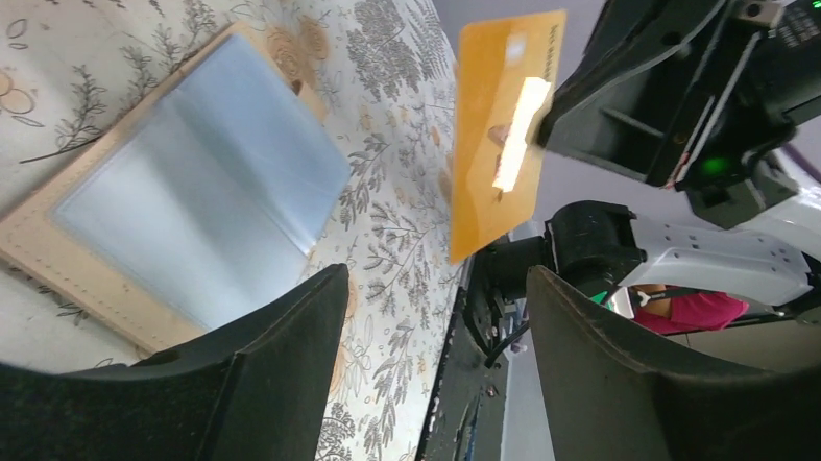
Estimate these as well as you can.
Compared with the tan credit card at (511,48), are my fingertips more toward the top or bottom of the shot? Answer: bottom
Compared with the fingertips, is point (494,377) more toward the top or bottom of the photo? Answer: bottom
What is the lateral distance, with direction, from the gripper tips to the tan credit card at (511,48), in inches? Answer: right 0.9 inches
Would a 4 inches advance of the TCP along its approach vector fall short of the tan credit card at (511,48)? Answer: no
